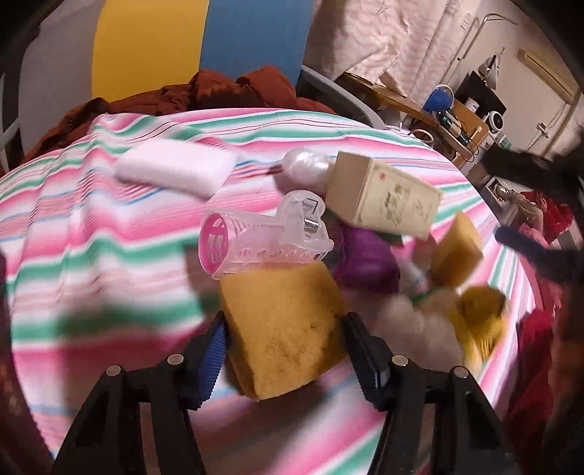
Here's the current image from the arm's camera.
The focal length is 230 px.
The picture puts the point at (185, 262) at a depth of 5.3 in.
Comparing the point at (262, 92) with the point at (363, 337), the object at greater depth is the point at (262, 92).
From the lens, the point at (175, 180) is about 6.0 in away.
